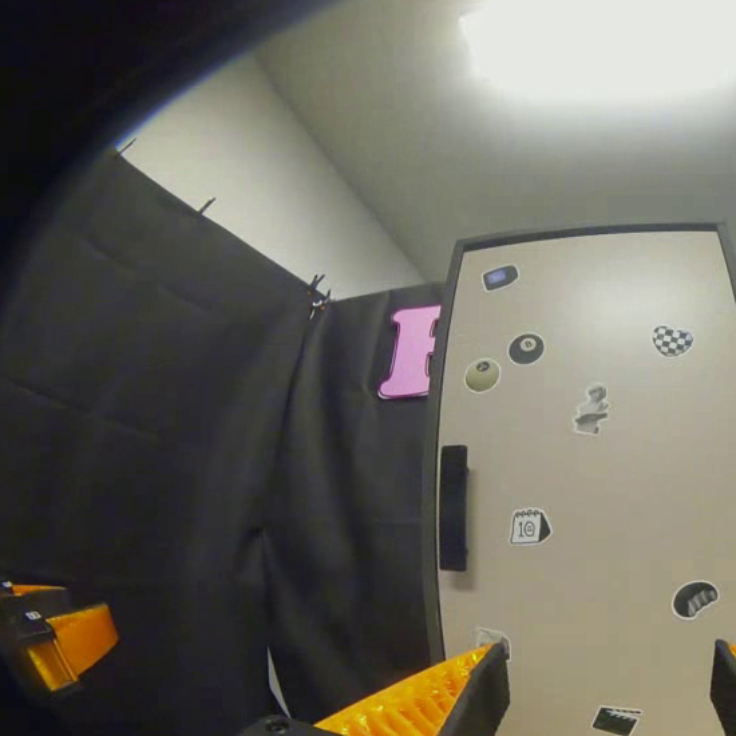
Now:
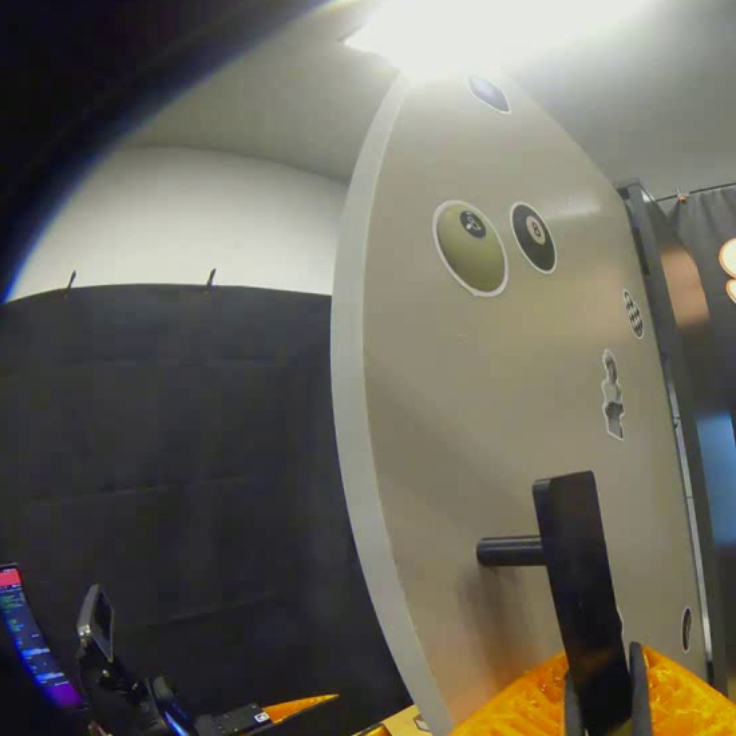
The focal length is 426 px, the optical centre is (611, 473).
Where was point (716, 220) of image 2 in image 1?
hidden
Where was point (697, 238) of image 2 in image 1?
hidden
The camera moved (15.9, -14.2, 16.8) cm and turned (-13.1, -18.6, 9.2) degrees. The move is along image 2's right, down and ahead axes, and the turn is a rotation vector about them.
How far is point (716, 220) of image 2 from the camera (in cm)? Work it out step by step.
In image 1: hidden, so can't triangulate
Estimated depth ≈ 86.4 cm
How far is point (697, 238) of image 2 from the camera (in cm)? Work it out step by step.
In image 1: hidden, so can't triangulate
Estimated depth ≈ 88.2 cm
